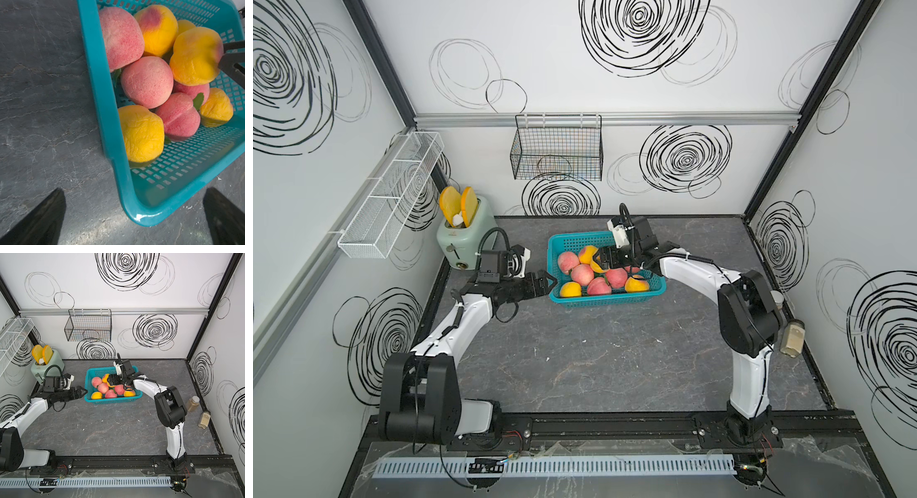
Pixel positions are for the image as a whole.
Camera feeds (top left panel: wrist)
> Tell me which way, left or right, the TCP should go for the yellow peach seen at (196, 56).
Right
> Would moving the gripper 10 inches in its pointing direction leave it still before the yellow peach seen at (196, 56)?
No
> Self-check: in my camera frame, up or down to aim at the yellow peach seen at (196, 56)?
Up
